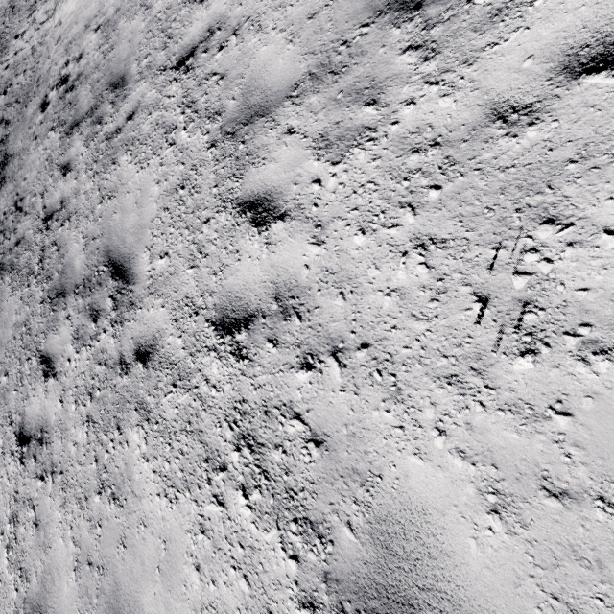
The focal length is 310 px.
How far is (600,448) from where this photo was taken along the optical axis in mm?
1344

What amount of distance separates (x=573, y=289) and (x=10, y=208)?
10910 millimetres

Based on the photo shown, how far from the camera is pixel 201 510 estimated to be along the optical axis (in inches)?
98.0

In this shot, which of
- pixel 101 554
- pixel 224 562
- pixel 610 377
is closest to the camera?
pixel 610 377

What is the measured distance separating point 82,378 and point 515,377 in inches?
183

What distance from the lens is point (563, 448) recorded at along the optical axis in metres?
1.41

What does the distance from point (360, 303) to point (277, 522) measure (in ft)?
5.27

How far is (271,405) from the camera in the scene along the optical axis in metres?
2.32

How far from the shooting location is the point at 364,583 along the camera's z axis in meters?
1.75

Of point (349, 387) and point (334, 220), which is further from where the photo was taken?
point (334, 220)

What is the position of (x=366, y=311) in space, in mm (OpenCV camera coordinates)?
(395, 29, 2057)

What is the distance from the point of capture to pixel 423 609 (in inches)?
62.0

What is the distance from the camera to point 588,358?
142 centimetres

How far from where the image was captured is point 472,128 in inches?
74.6

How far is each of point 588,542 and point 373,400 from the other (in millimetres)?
1078

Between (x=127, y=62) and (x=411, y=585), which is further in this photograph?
(x=127, y=62)

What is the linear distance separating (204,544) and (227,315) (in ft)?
5.99

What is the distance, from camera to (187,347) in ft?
9.80

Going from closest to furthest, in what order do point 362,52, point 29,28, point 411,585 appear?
1. point 411,585
2. point 362,52
3. point 29,28

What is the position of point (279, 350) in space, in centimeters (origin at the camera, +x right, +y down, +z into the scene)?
(-21, 34, 238)

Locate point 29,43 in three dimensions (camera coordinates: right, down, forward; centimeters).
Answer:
(-1379, -1307, 1524)

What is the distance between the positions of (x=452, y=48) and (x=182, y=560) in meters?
4.30

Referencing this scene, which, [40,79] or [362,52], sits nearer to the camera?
[362,52]
